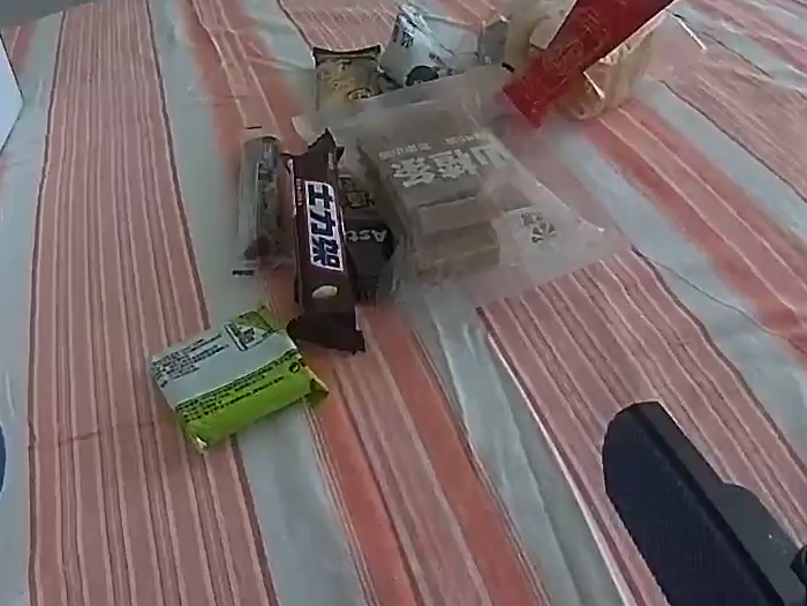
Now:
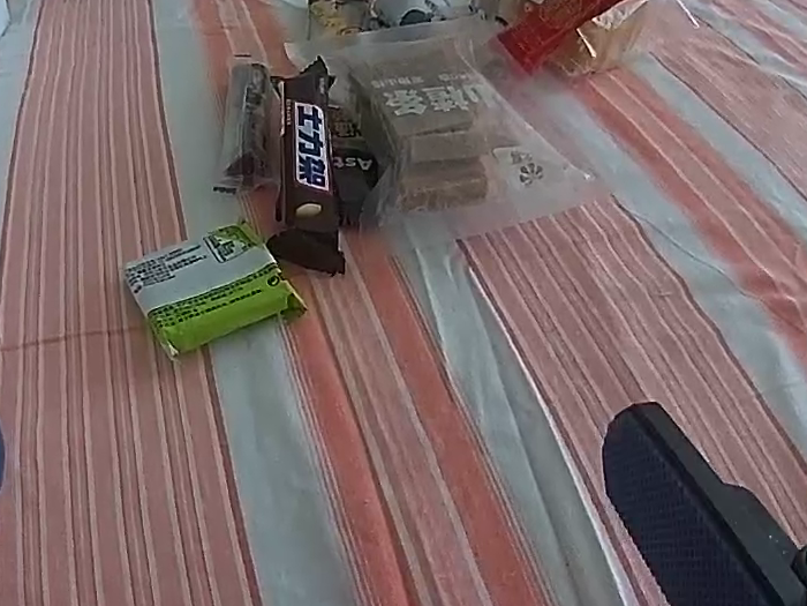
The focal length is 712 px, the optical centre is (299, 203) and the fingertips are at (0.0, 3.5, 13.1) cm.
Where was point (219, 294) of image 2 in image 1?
[243, 384]
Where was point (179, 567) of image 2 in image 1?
out of view
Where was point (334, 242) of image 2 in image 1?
[352, 322]
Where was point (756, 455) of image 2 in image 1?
[779, 497]
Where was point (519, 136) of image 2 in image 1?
[530, 195]
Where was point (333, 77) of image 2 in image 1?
[342, 149]
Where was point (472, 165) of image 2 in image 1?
[483, 231]
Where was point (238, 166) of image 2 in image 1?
[254, 249]
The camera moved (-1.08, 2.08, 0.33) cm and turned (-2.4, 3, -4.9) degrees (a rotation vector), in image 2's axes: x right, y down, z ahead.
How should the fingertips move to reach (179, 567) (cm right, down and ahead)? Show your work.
Same point in image 1: out of view, so can't triangulate
Depth ≈ 18.8 cm
Right of the camera ≈ -3.5 cm
Down from the camera ≈ 10.7 cm
Offset = (right, down, depth) - fingertips = (-3.5, 10.7, 18.8) - (0.0, 3.5, 13.1) = (-3.5, 7.2, 5.7) cm
Between the fingers? no
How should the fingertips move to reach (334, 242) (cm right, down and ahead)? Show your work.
Same point in image 1: (352, 322)
Lens distortion: small
Corrected for the turn = (352, 322) rotated by (2.4, -3, 4.9) degrees = (305, 294)
Shift in y = 294 - 242 = 52 px
Pixels from centre = 294 - 203 = 91 px
Depth = (focal length × move down - pixels from centre × move ahead) / shift = (712 × 2.08 - 91 × 0.33) / 52 = (1480.96 - 30.03) / 52 = 1450.93 / 52 = 27.9 cm
Right of the camera = (x - centre x) × depth / focal length = (334 - 299) × 27.9 / 712 = 1.4 cm
Down from the camera = (y - centre y) × depth / focal length = (242 - 203) × 27.9 / 712 = 1.5 cm
Offset = (right, down, depth) - fingertips = (1.4, 1.5, 27.9) - (0.0, 3.5, 13.1) = (1.4, -2.0, 14.8) cm
Between the fingers? no
